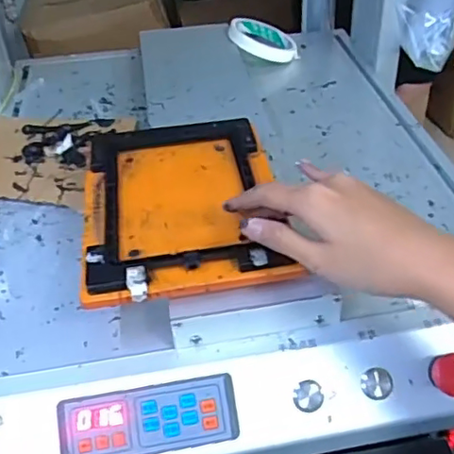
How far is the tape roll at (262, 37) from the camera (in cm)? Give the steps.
Endpoints: (228, 26), (299, 56)
True size ≈ 10.1 cm
Size in pixels = √((299 - 228)² + (56 - 26)²) = 77 px
Focal length ≈ 580 px
Depth = focal length · true size / size in pixels = 580 · 10.1 / 77 = 76.1 cm
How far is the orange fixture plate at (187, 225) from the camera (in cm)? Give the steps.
Endpoints: (82, 269), (305, 269)
True size ≈ 17.7 cm
Size in pixels = 305 - 82 = 223 px
Depth = focal length · true size / size in pixels = 580 · 17.7 / 223 = 46.0 cm
